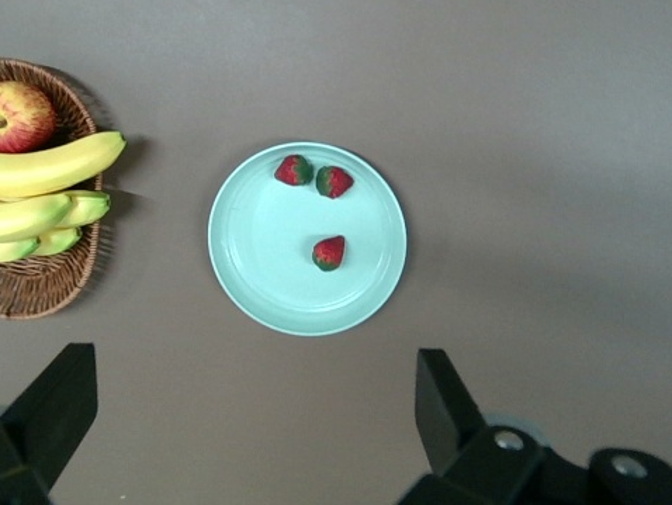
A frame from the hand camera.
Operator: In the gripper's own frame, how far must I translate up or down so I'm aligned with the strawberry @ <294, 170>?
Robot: Up by 1.3 in.
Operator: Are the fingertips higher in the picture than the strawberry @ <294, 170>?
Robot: No.
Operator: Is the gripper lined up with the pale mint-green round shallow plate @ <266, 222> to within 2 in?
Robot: Yes.
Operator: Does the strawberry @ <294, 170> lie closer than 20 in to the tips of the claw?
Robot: Yes.
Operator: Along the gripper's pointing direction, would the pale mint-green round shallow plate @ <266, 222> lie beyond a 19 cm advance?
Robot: Yes.
